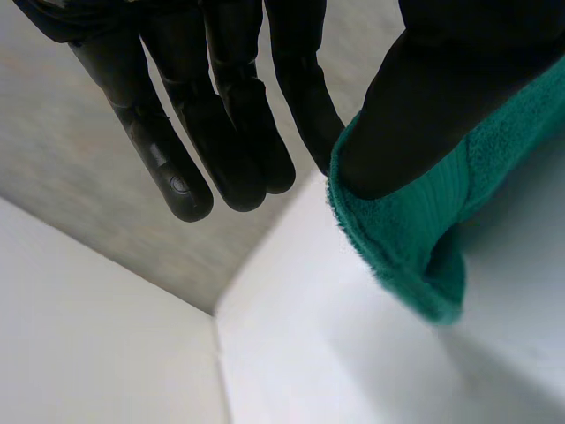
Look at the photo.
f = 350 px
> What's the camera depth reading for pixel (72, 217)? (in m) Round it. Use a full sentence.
Pixel (72, 217) lies at roughly 0.69 m from the camera.
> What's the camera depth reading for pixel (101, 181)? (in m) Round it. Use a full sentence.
Pixel (101, 181) lies at roughly 0.69 m from the camera.
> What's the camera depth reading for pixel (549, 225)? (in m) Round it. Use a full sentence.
Pixel (549, 225) lies at roughly 0.31 m from the camera.
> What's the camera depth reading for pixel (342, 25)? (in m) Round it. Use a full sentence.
Pixel (342, 25) lies at roughly 0.75 m from the camera.
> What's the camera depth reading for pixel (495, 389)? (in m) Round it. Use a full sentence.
Pixel (495, 389) lies at roughly 0.27 m from the camera.
